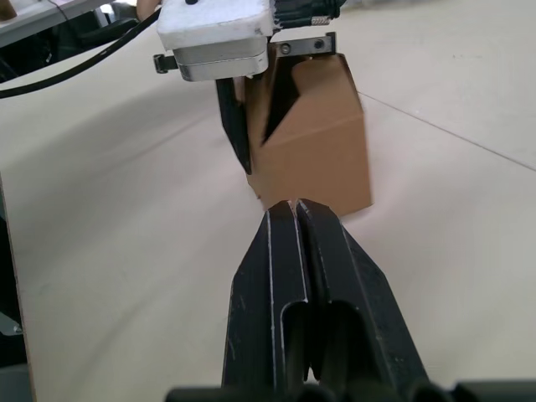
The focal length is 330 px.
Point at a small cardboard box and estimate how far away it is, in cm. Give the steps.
Position in the image: (304, 110)
Edges: (248, 135), (363, 131)
Size in pixels = √((363 − 248)² + (135 − 131)²) = 115 px
Physical size ≈ 6.2 cm
Depth = focal length × physical size ÷ size in pixels = 330 × 6.2 ÷ 115 = 17.8 cm
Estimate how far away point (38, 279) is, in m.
0.216
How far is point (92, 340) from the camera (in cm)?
17.6
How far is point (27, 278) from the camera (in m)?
0.218
